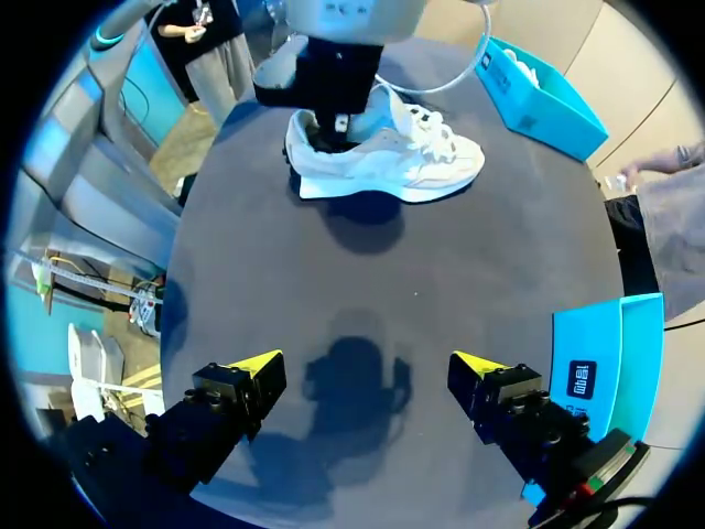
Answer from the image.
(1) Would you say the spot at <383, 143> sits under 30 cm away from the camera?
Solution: yep
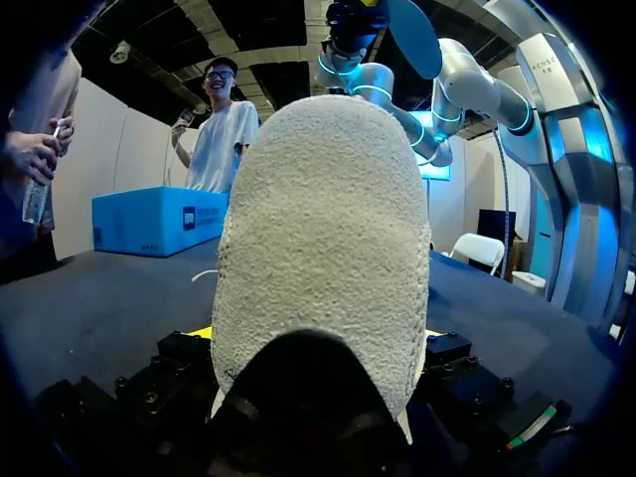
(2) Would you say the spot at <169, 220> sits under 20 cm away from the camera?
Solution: nope
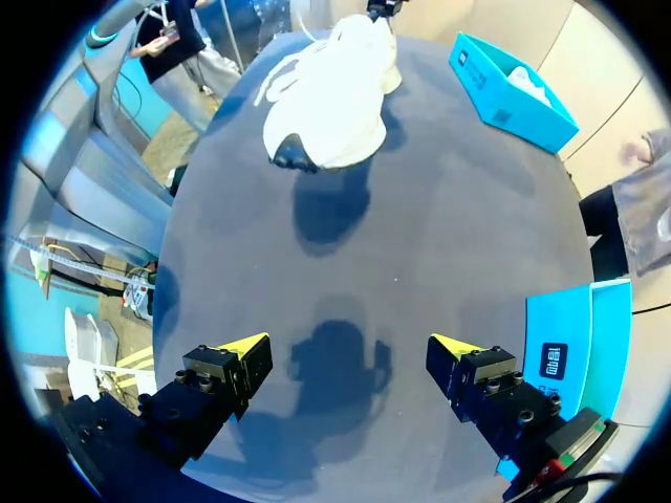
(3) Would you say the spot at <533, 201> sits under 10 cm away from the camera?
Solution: nope
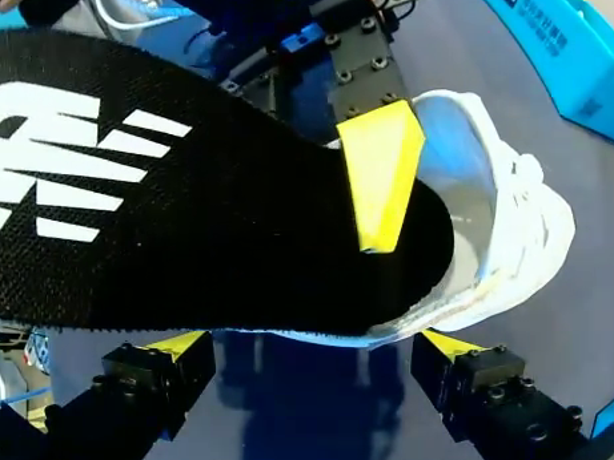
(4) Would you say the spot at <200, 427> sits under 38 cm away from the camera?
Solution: yep
